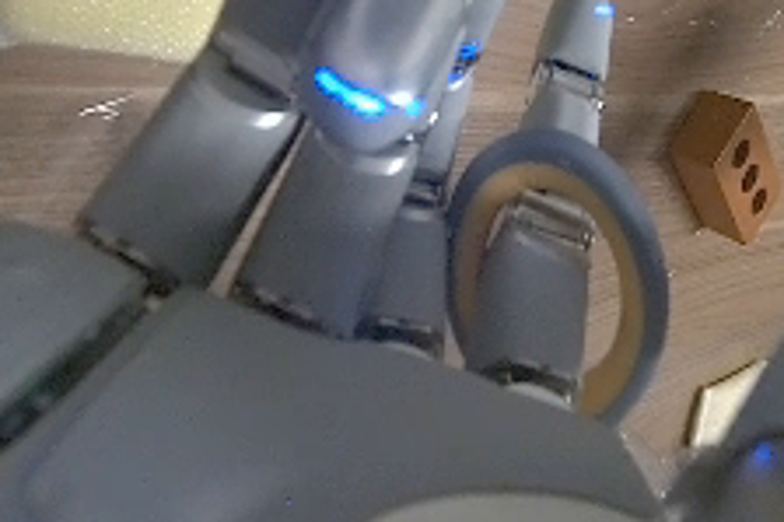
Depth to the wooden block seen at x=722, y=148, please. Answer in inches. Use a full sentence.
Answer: The camera is separated from the wooden block seen at x=722, y=148 by 21 inches.
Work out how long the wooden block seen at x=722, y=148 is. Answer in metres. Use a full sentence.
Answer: Measured end to end, the wooden block seen at x=722, y=148 is approximately 0.11 metres.
